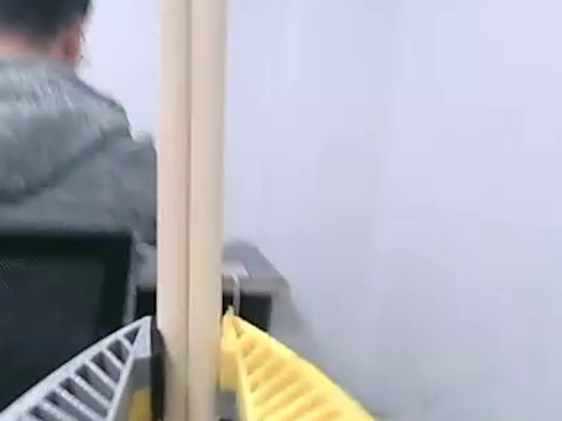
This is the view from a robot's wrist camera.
- Between the surface at (82, 138) and the surface at (432, 357), which is at greater depth?
= surface at (432, 357)
- Of the two, the surface at (411, 193) and the surface at (47, 200), which one is farther back?
= surface at (411, 193)
- What's the distance from my viewpoint to the surface at (44, 253) (cm)? Leave out the unit.
= 70.9
